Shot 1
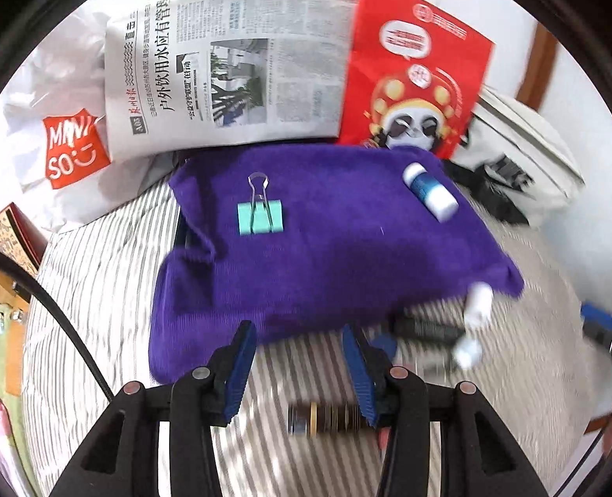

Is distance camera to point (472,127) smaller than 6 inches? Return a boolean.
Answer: false
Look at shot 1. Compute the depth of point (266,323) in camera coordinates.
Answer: about 5.8 inches
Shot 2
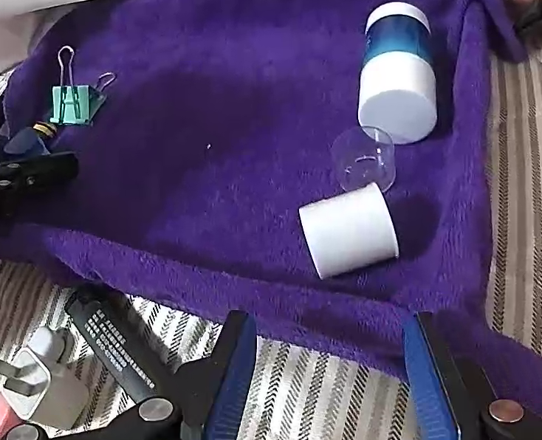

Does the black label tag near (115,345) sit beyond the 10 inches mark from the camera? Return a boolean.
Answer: false
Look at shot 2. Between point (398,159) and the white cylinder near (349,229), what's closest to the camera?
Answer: the white cylinder near (349,229)
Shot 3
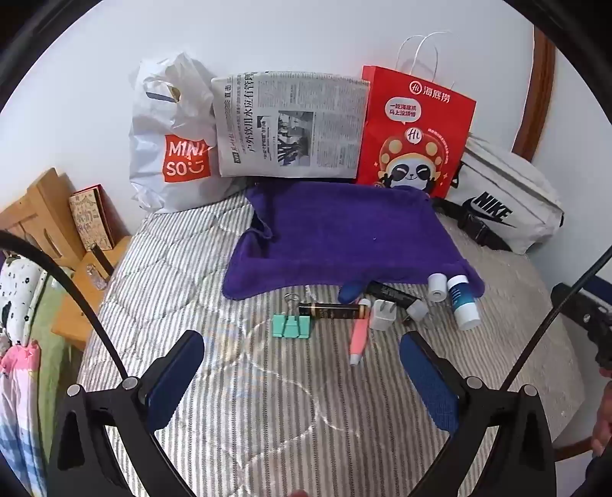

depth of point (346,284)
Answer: about 10.8 inches
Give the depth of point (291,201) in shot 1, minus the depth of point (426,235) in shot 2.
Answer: 3.1 inches
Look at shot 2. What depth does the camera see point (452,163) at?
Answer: about 6.5 inches
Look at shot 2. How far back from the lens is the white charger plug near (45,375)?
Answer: about 6.5 inches
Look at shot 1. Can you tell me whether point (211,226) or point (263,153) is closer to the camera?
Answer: point (211,226)
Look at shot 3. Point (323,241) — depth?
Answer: about 14.3 inches
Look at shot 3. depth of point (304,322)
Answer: about 10.2 inches
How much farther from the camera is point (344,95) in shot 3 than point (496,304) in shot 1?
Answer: 4.4 inches
